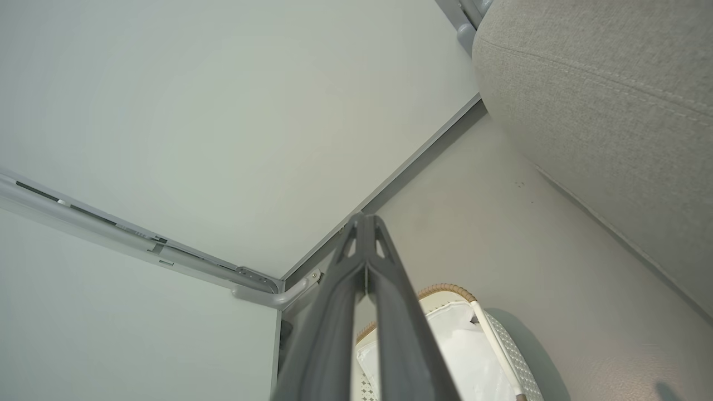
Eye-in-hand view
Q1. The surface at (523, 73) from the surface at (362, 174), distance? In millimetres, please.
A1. Close to 533 millimeters.

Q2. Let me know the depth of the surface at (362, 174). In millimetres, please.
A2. 786 millimeters from the camera.

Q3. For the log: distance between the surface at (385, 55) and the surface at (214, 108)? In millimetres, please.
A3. Best guess: 408 millimeters.

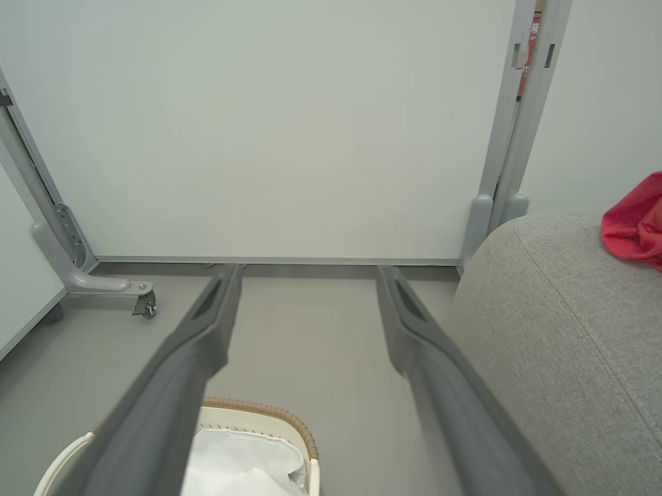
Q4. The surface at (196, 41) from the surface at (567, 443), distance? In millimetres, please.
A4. Close to 713 millimeters.

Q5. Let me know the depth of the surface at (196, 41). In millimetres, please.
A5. 558 millimeters from the camera.

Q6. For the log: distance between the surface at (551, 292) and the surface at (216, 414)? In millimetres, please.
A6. Best guess: 410 millimeters.

